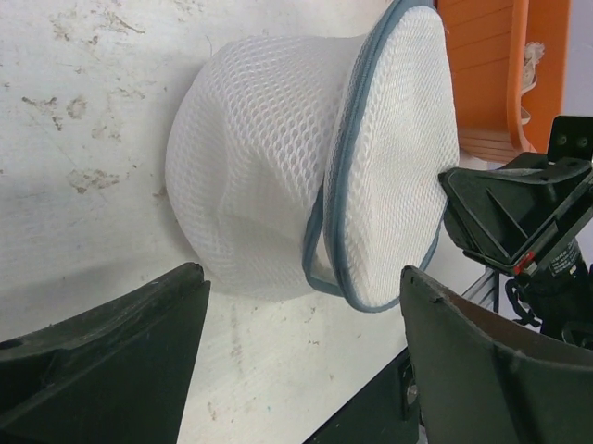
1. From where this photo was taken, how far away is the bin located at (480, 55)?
Approximately 39.9 centimetres
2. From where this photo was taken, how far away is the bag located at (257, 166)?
Approximately 16.4 centimetres
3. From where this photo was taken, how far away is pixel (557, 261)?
Approximately 29.9 centimetres
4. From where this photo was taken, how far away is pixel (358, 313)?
Approximately 37.4 centimetres
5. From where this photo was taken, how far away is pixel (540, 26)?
Approximately 58.3 centimetres
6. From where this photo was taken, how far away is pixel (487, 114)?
Approximately 39.3 centimetres
